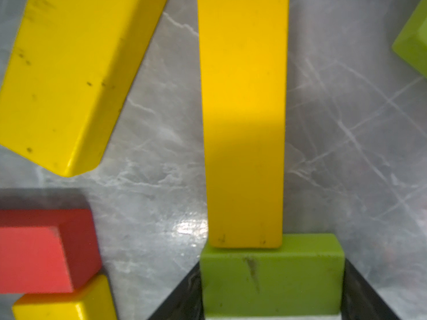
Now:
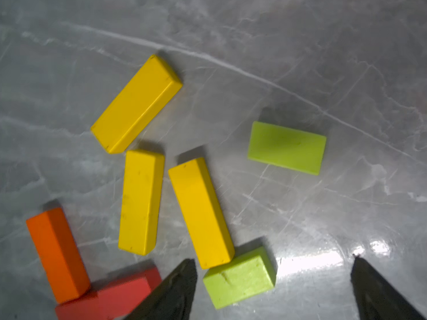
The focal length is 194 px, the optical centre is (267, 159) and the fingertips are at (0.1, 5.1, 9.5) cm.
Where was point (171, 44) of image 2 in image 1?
out of view
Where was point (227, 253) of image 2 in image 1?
[281, 232]
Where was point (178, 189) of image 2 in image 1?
[208, 31]
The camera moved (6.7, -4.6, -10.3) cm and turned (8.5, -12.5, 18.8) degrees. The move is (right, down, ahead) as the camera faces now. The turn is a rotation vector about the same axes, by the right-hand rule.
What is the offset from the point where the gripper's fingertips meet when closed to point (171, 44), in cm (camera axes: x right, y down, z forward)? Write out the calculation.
Match in image 1: out of view, so can't triangulate
Depth ≈ 18.1 cm
Right of the camera ≈ -9.0 cm
Down from the camera ≈ -10.0 cm
From the fingertips = (right, down, depth) - fingertips = (-9.0, -10.0, 18.1) - (0.1, 5.1, 9.5) = (-9.1, -15.1, 8.6) cm
Between the fingers? no
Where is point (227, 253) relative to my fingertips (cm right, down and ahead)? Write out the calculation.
Match in image 1: (281, 232)
Lens distortion: small
Without the rotation = (281, 232) rotated by (-8.5, 12.5, -18.8) degrees = (358, 255)
Parallax in x = 358 - 227 = 131 px
Pixels from centre = 358 - 267 = 91 px
Depth = (focal length * move right - pixels from centre * move ahead) / parallax = (194 * 6.7 - 91 * (-10.3)) / 131 = (1299.8 - (-937.3)) / 131 = 2237.1 / 131 = 17.1 cm
Right of the camera ≈ -3.5 cm
Down from the camera ≈ 7.8 cm
From the fingertips = (right, down, depth) - fingertips = (-3.5, 7.8, 17.1) - (0.1, 5.1, 9.5) = (-3.6, 2.7, 7.6) cm
Between the fingers? no
